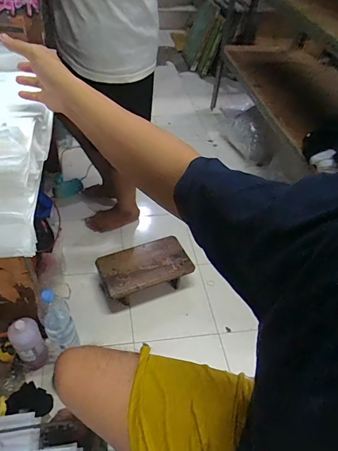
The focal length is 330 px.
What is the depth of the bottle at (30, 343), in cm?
99.0
